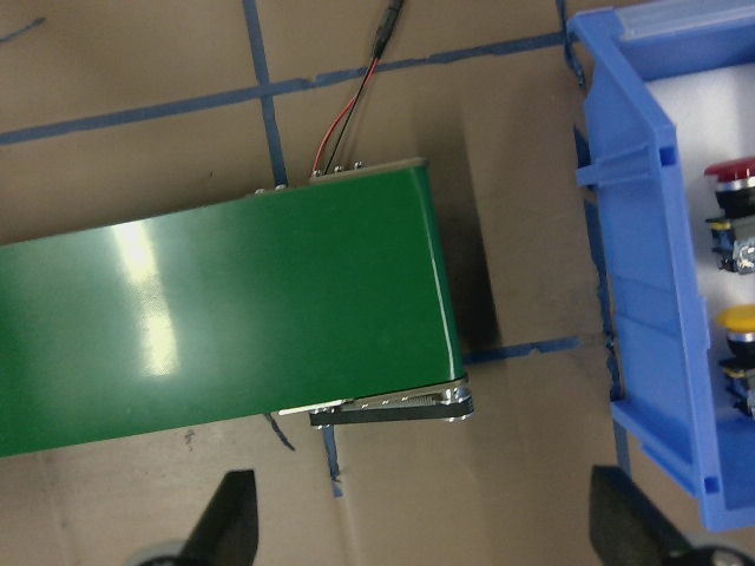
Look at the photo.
Depth aside, aligning with the red-capped button at (735,170) needs a move of 22.8 centimeters right and 11.0 centimeters up.
Measured left/right from the fingertips, the yellow-capped button at (737,318) sits 24.1 centimeters right.
In the gripper's frame, the yellow-capped button at (737,318) sits relative to its pointing line, up or down, at 0.7 centimeters up.
Ignoring sideways offset, the red-capped button at (735,170) is ahead of the fingertips along the gripper's pointing direction by 22.4 centimeters.
The forward offset of the yellow-capped button at (737,318) from the gripper's fingertips along the approach axis is 23.0 centimeters.
